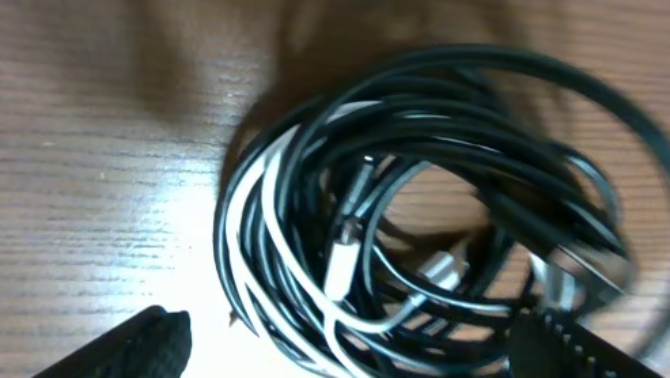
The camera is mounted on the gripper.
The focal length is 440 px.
Q: Length of the straight line joining point (412, 30) and point (443, 298) (centimetres)? Format: JSON
A: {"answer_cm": 8.8}
Q: Is point (443, 298) in front of point (181, 63), as seen from the camera? Format: JSON
A: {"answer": false}
Q: Range to point (412, 30) (centimetres)? Format: JSON
A: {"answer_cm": 13.4}
Q: depth of point (337, 181)
(in centimetres) Format: JSON
A: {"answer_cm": 13.2}
Q: From the camera, how far is point (378, 373) (centimetres)? Format: JSON
A: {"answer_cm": 14.1}
Q: how far away is point (454, 328) from the camera in this shot
(in centimetres) Format: JSON
A: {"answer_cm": 15.9}
